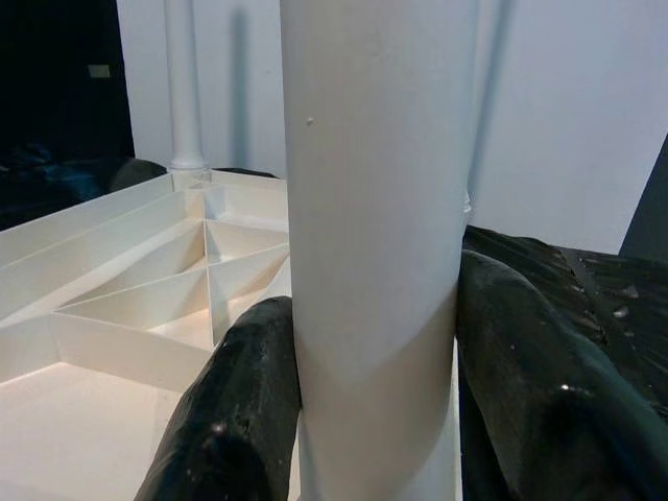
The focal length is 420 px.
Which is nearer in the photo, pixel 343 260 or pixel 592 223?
pixel 343 260

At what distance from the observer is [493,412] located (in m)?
0.067

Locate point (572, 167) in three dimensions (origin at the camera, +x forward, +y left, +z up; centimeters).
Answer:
(55.6, -31.5, 10.3)

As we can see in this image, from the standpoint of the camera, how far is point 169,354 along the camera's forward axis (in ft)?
0.648

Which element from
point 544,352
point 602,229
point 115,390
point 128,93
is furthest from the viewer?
point 128,93

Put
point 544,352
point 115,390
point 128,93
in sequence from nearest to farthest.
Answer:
point 544,352 < point 115,390 < point 128,93

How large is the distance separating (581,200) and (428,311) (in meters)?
0.581

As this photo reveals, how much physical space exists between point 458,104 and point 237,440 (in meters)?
0.063

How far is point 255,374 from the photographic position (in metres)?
0.066

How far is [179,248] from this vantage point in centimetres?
30.1

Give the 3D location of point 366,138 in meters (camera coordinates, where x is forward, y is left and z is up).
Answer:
(0.068, -0.005, 0.017)

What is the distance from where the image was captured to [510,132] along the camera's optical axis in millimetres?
567

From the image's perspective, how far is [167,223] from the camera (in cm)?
34.4

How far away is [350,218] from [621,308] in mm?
362

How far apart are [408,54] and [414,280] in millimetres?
37

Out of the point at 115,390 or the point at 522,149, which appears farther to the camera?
the point at 522,149

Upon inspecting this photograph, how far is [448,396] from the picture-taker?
0.088m

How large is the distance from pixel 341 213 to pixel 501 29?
58.3 cm

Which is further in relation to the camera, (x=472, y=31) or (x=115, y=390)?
(x=115, y=390)

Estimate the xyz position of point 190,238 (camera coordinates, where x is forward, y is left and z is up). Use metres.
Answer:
(0.313, 0.108, 0.005)

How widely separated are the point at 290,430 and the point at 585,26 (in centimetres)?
61.7

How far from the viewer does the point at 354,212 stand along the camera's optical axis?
2.80 inches

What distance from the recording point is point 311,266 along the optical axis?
0.077m
